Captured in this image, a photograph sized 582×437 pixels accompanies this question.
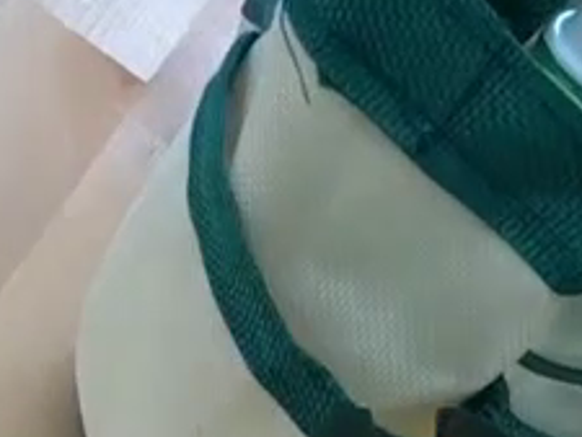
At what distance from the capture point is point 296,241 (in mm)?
128

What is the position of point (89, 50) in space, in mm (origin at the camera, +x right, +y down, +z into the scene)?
(-61, -50, 261)

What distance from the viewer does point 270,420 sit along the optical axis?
137 millimetres

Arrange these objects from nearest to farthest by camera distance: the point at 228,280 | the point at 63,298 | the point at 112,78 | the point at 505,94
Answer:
the point at 505,94
the point at 228,280
the point at 63,298
the point at 112,78

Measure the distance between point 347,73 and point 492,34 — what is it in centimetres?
2.0

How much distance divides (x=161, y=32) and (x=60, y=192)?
7.6 cm

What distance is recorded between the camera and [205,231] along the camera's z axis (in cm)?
13.6

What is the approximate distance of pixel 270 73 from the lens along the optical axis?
0.125 m

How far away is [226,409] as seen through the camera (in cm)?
14.4

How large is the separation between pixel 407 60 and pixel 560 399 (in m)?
0.061

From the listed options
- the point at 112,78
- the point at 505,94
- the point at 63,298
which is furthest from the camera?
the point at 112,78

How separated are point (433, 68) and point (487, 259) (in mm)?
29

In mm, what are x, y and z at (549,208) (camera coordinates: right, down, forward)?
(36, -1, 117)

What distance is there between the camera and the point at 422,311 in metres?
0.125

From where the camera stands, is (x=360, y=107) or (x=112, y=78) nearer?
(x=360, y=107)

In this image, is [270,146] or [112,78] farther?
[112,78]

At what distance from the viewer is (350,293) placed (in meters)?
0.127

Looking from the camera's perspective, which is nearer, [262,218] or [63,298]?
[262,218]

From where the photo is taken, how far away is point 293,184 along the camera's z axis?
0.412ft

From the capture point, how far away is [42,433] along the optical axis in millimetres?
196

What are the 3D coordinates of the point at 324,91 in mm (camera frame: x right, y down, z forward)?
(5, -17, 119)

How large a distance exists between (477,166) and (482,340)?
0.088 feet
